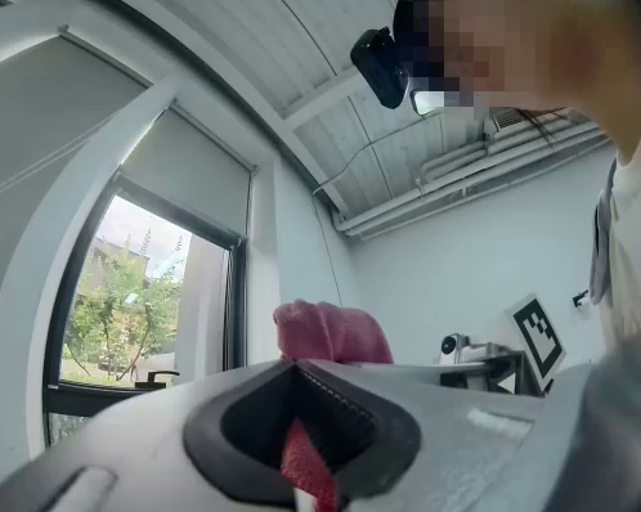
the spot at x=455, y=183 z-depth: 1.859 meters
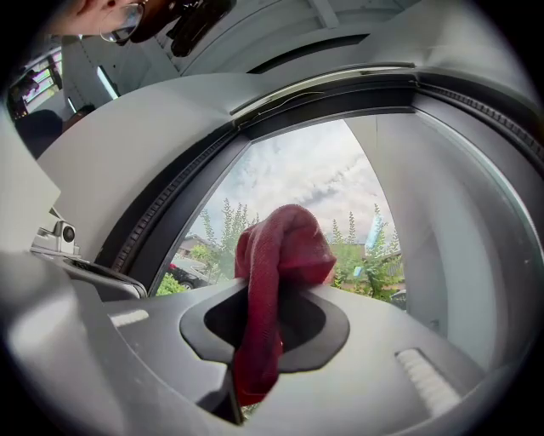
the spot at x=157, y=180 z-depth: 0.241 meters
